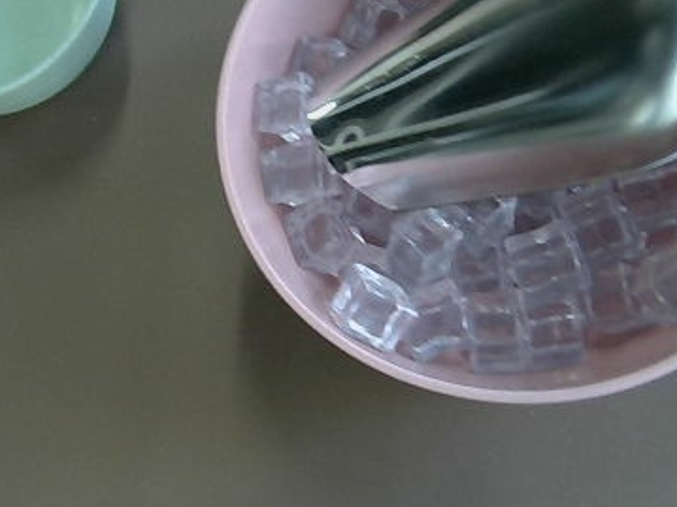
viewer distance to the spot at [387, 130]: 31.7 centimetres
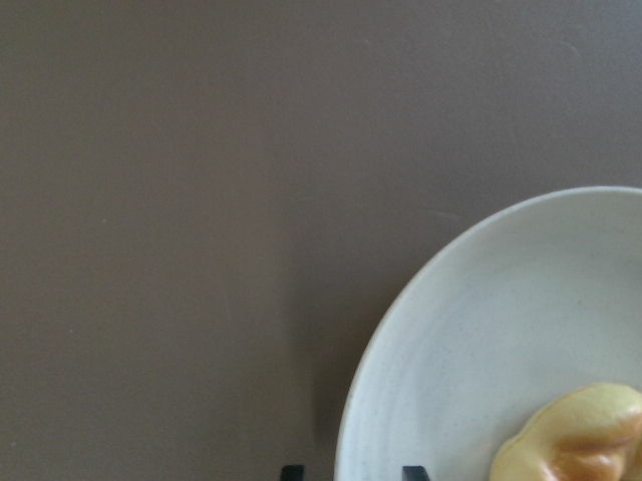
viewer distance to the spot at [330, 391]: 17.7 centimetres
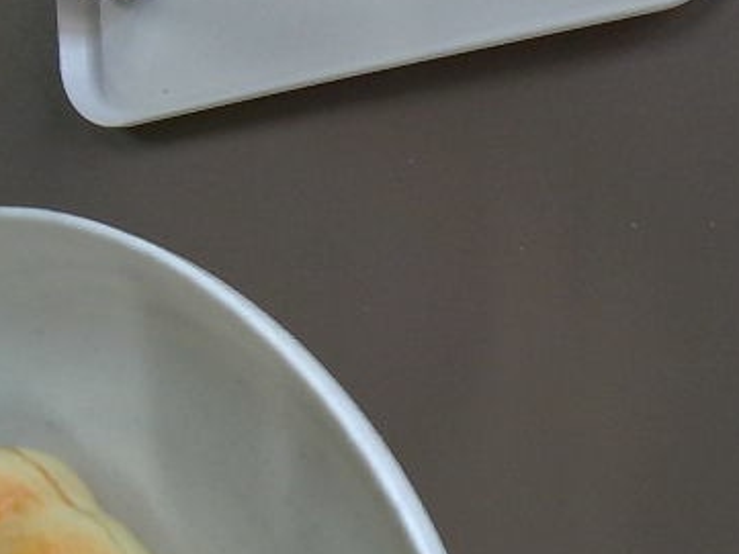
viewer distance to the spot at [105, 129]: 45.3 centimetres
